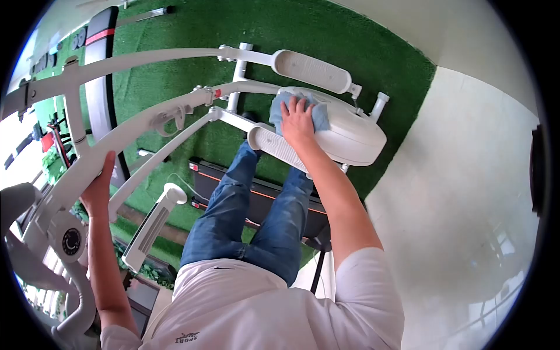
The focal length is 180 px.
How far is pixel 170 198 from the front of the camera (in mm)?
1380

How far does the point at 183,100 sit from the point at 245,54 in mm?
389

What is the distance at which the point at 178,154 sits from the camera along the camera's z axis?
124.6 cm

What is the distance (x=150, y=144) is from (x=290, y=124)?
4.167 feet

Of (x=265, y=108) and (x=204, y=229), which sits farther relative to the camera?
(x=265, y=108)

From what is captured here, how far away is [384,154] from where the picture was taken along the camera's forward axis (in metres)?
1.060

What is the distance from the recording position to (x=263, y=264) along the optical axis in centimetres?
51.8

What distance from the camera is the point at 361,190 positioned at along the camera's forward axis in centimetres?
128.6

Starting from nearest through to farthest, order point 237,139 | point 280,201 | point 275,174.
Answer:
1. point 280,201
2. point 237,139
3. point 275,174

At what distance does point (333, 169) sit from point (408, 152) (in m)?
0.899

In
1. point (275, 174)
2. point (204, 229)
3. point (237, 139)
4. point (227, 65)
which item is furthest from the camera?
point (275, 174)

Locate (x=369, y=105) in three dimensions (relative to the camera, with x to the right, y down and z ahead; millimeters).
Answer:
(561, -374, 864)

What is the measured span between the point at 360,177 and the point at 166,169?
5.139 ft

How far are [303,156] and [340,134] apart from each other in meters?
0.142

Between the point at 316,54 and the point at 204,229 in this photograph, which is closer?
the point at 204,229

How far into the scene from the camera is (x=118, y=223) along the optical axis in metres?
1.519

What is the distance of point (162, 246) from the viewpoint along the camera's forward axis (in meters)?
1.564

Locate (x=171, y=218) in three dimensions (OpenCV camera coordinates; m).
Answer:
(-1.176, 0.556, 1.832)

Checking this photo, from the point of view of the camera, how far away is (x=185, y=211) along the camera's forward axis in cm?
167.7

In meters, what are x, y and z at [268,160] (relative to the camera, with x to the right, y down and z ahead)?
(-0.016, -0.071, 1.215)

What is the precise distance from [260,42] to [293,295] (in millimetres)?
1017

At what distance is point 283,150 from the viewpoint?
0.770 metres

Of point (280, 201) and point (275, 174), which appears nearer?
point (280, 201)
